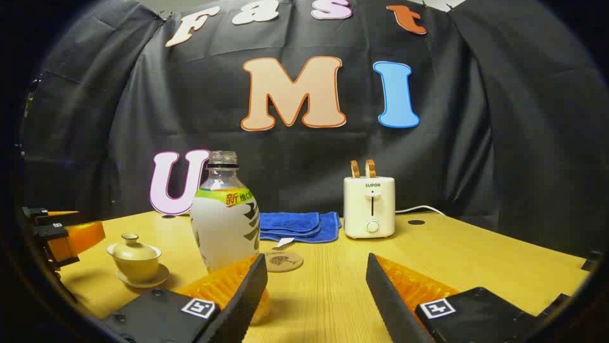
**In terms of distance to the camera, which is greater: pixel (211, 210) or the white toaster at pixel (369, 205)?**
the white toaster at pixel (369, 205)

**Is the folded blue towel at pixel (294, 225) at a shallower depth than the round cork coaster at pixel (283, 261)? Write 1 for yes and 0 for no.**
0

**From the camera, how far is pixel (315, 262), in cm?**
around 33.8 centimeters

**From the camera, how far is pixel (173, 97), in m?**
around 0.673 meters

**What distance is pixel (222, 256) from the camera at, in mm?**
around 142 millimeters

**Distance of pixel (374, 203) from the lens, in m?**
around 0.429 meters

